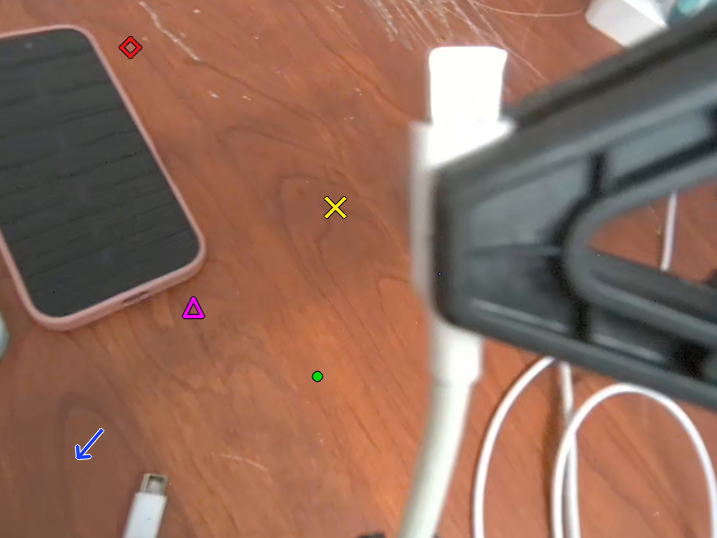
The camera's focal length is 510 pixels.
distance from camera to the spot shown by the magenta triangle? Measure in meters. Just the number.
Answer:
0.240
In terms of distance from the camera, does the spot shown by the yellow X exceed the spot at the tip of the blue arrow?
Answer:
yes
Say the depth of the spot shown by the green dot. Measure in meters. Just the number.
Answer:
0.239
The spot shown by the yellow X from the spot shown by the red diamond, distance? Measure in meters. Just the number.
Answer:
0.144
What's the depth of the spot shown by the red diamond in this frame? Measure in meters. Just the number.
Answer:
0.297
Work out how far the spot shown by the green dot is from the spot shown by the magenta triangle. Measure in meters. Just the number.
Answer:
0.063
